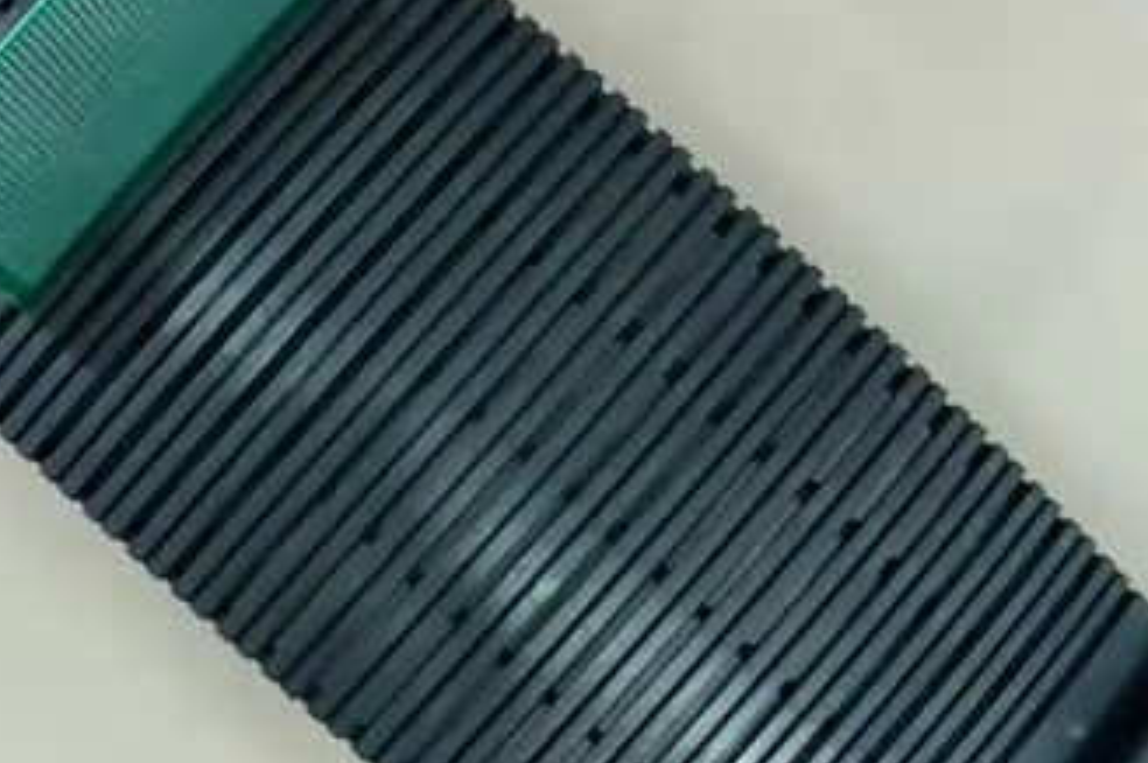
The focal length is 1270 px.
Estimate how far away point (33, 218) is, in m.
0.303
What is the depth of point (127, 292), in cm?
32.7
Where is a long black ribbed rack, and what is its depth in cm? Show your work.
Pixel: (435, 376)
Endpoints: (229, 635), (667, 139)
Apparent span = sqrt((667 - 229)^2 + (635 - 139)^2) = 662 px
Actual span: about 17.6 cm
Distance = focal length * actual span / apparent span = 1270 * 17.6 / 662 = 33.8 cm
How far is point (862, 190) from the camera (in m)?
0.352
